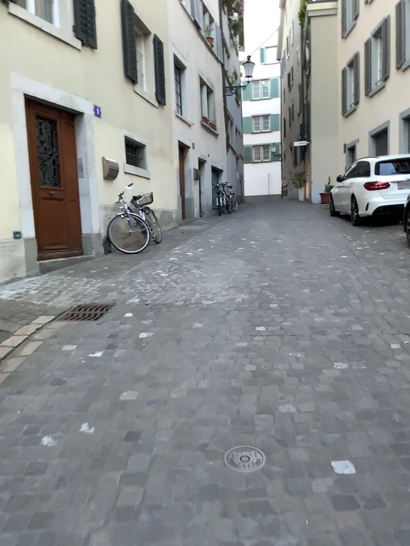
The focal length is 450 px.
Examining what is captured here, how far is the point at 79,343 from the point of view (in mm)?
3414

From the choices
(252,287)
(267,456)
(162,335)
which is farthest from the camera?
(252,287)

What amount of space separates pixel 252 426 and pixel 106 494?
2.48ft

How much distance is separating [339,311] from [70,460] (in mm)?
2548

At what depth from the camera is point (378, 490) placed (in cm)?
174

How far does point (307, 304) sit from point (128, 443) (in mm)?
2348

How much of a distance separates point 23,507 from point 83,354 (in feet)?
4.89

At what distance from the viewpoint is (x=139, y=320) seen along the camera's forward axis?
3.88 metres

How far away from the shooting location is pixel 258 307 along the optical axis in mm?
4062

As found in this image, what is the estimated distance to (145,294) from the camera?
467cm

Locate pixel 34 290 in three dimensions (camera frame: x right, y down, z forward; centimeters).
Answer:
(-184, 25, 490)

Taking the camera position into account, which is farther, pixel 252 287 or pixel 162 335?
pixel 252 287

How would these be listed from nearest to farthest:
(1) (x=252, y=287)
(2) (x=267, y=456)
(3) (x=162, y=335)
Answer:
(2) (x=267, y=456)
(3) (x=162, y=335)
(1) (x=252, y=287)

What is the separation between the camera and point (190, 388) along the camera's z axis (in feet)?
8.69

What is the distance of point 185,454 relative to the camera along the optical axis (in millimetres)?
2045

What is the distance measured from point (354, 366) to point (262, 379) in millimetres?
578

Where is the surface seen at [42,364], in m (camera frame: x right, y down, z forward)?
(-1.10, 0.67, 3.08)

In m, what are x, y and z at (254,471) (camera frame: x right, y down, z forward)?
(0.21, 0.86, 1.90)

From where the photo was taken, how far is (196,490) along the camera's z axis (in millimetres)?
1812

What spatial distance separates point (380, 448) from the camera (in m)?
1.98

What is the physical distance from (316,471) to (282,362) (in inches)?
42.0
